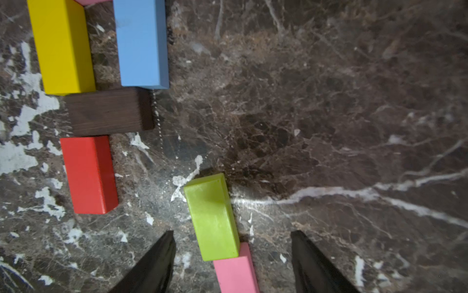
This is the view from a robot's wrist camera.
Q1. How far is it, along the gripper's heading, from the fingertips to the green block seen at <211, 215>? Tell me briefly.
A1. Approximately 2.7 centimeters.

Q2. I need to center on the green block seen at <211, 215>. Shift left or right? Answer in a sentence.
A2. I'd say left.

